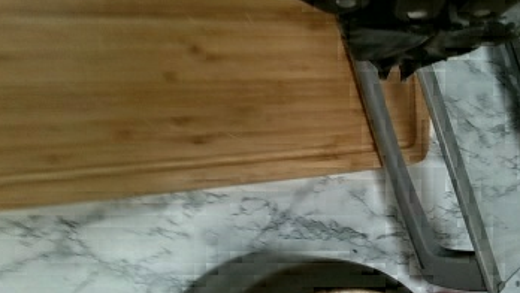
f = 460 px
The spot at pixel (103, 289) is 0.0 centimeters above the counter.
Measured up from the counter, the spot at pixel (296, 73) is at 1.7 centimeters.
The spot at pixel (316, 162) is 1.7 centimeters above the counter.
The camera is 36.5 centimeters above the counter.
